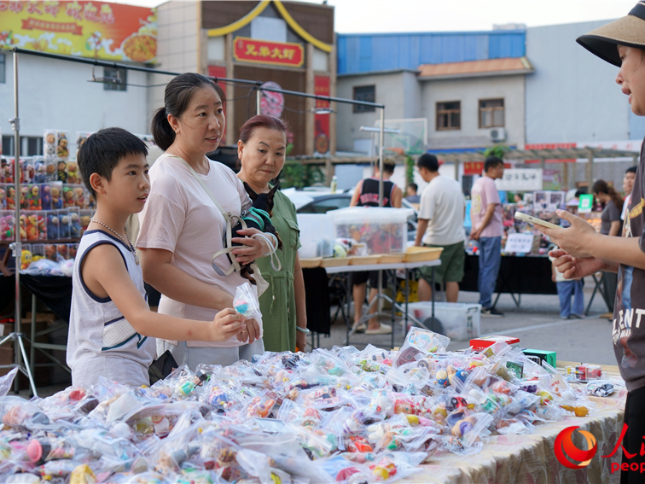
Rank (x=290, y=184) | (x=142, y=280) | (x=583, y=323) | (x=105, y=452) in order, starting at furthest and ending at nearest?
(x=290, y=184) > (x=583, y=323) > (x=142, y=280) > (x=105, y=452)

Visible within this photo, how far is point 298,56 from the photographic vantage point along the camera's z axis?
28824 millimetres

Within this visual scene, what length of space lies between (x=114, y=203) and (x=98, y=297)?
0.29 meters

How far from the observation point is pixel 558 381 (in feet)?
7.49

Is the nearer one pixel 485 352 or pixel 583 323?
pixel 485 352

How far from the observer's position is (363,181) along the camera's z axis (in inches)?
317

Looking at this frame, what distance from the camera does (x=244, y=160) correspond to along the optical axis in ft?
10.5

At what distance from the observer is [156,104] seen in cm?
2230

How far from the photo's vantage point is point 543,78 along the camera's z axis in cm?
2789

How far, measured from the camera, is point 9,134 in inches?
878

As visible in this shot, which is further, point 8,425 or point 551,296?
point 551,296

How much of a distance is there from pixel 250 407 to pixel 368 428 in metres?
0.31

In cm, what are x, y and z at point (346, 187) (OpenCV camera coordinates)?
(95, -214, 2664)

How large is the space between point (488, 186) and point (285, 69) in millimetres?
21579

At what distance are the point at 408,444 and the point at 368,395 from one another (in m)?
0.28

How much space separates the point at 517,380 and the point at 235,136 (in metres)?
25.5

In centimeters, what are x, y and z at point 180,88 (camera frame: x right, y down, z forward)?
(-51, -55, 245)

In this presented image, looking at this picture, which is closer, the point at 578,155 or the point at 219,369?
the point at 219,369

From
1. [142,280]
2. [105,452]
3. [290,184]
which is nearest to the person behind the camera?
[105,452]

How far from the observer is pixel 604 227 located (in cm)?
834

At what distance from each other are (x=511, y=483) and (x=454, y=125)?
29.6m

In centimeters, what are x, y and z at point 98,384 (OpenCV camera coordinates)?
(-61, 39, 188)

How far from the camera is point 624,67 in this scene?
1661mm
